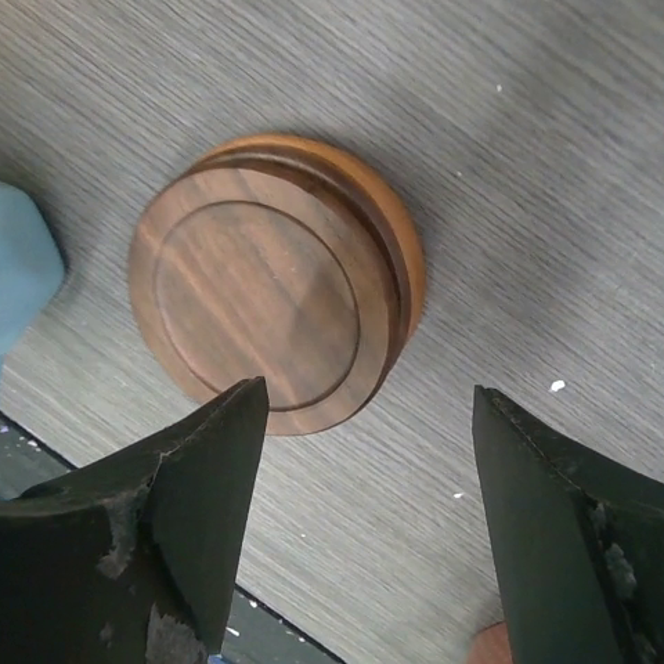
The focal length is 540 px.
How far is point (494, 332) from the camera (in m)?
0.181
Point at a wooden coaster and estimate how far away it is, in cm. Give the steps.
Position in the image: (271, 270)
Opposite edges: (144, 213), (405, 343)
Apparent size = sqrt((405 - 144)^2 + (343 - 213)^2) = 292 px
Actual size: about 8.8 cm
Depth = focal length * actual size / apparent size = 540 * 8.8 / 292 = 16.3 cm
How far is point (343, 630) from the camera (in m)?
0.265
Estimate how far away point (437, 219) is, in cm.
17.1
